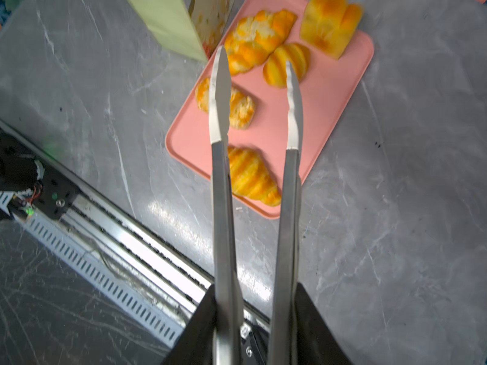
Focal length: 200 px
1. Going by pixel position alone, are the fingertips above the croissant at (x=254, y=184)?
No.
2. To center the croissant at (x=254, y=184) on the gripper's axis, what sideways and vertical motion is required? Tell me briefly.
Move 0.1 inches right and 3.2 inches down.
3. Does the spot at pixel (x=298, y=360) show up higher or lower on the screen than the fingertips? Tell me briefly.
In the image, the spot at pixel (x=298, y=360) appears lower than the fingertips.
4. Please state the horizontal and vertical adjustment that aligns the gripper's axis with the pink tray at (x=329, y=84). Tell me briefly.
Move the gripper 5.9 inches right and 2.3 inches up.
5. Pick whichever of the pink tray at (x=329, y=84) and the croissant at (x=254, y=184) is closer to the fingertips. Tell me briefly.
Go with the croissant.
